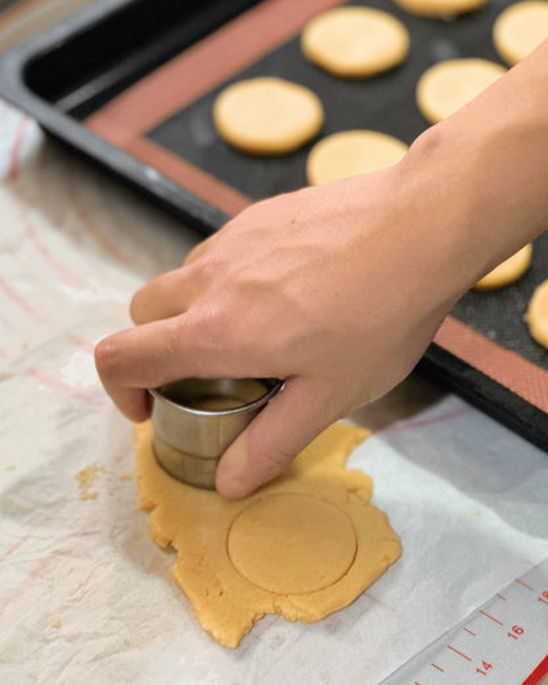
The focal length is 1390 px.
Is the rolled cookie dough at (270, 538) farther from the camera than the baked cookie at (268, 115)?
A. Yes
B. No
B
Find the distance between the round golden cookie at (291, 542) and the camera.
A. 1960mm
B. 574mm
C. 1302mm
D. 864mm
B
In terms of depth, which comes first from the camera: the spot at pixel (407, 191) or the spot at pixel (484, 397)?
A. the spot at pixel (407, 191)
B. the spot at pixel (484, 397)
A
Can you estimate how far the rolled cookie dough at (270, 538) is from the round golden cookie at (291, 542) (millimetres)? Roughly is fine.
9mm
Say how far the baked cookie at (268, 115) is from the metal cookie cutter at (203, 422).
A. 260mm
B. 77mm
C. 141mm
A
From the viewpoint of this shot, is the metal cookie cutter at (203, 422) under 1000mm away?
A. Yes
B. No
A
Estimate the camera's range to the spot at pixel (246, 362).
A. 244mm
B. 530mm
B
